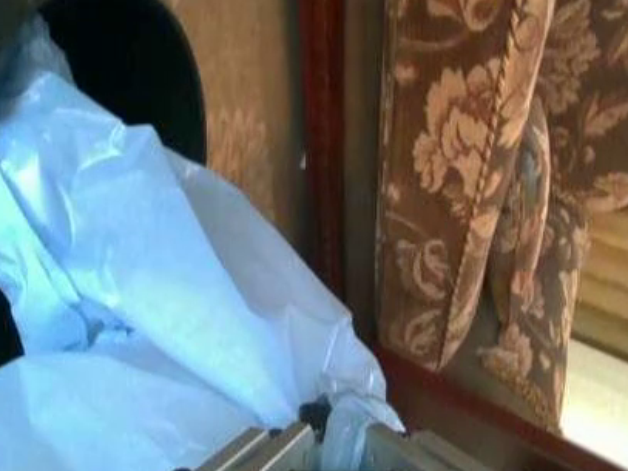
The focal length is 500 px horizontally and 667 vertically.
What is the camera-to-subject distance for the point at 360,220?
104.9cm

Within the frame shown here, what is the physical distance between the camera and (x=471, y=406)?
66.9 centimetres

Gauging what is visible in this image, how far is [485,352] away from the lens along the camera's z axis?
1.216 metres

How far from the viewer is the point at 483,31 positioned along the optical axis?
0.683m

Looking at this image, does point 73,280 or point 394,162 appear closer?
point 73,280

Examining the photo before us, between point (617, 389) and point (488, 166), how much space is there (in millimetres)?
2165

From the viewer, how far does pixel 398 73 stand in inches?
29.43

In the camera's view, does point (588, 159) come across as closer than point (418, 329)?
No

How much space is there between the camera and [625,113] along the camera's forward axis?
4.369ft

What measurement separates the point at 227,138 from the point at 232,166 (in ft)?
0.159

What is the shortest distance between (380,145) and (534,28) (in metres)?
0.263

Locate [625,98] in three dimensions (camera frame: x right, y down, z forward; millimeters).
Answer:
(805, -265, 1310)

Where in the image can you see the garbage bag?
(145, 275)

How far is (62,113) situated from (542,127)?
3.649 feet

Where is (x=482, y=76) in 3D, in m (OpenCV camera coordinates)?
(0.238, -0.168, 0.719)

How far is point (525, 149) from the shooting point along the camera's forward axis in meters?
1.066

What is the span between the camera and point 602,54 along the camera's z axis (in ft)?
4.080

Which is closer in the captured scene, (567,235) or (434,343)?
(434,343)
